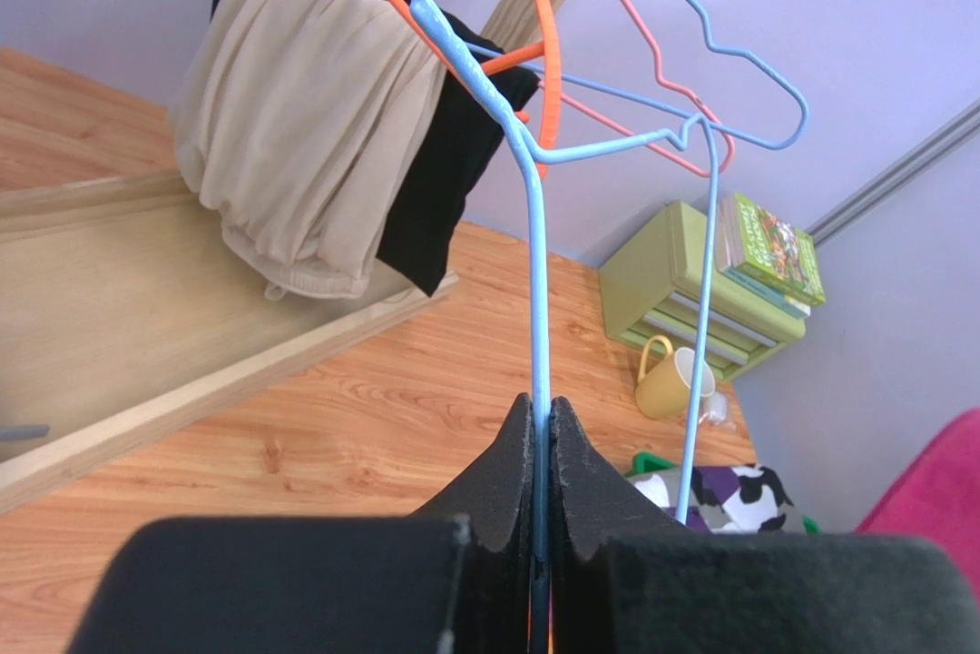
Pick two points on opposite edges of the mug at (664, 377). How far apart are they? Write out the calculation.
Physical size ~ 11.7 cm
Edge pixels: (658, 418), (670, 343)
Apparent size = sqrt((670 - 658)**2 + (418 - 343)**2) = 76 px
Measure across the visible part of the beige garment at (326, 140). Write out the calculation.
Physical size ~ 19.5 cm
Edge pixels: (184, 85), (405, 171)
Apparent size = sqrt((405 - 184)**2 + (171 - 85)**2) = 237 px
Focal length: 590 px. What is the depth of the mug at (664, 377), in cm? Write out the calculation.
Distance from the camera = focal length * physical size / apparent size = 590 * 11.7 / 76 = 90.8 cm
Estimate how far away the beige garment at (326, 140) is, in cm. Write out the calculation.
Distance from the camera = focal length * physical size / apparent size = 590 * 19.5 / 237 = 48.5 cm
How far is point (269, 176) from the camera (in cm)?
47.9
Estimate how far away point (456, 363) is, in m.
0.744
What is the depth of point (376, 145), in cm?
44.8
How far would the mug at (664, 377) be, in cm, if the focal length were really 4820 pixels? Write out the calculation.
Distance from the camera = focal length * physical size / apparent size = 4820 * 11.7 / 76 = 742.0 cm
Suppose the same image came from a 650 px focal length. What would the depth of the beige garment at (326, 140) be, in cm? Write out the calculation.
Distance from the camera = focal length * physical size / apparent size = 650 * 19.5 / 237 = 53.5 cm
